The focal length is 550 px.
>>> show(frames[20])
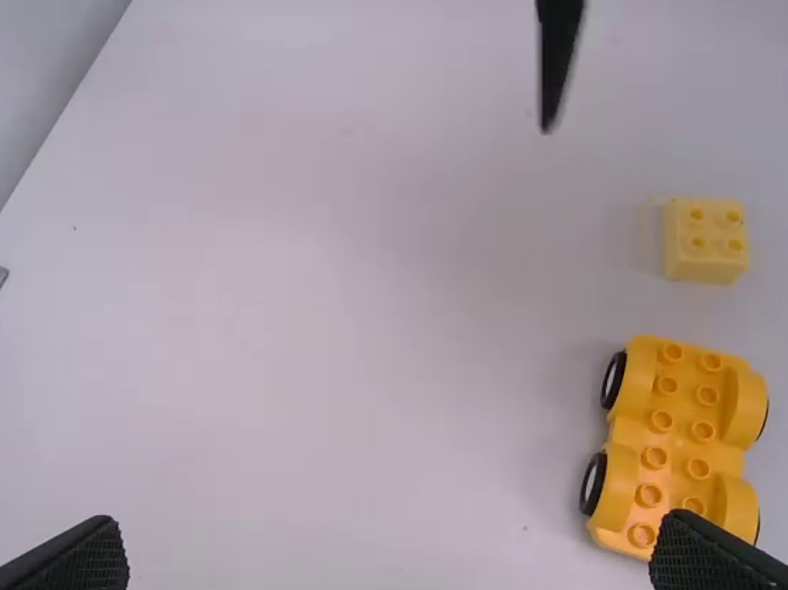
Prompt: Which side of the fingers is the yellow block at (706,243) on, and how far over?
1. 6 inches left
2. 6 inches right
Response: 2. 6 inches right

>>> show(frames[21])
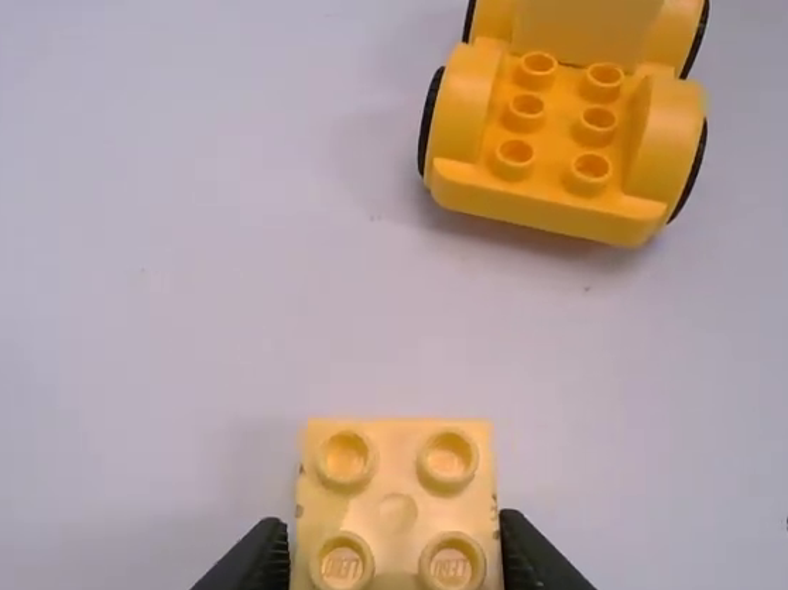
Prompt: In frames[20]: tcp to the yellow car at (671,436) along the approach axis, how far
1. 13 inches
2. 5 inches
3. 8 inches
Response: 2. 5 inches

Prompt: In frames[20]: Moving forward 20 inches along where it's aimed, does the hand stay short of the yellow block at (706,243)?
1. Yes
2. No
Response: 2. No

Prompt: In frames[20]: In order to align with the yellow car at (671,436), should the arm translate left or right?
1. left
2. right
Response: 2. right

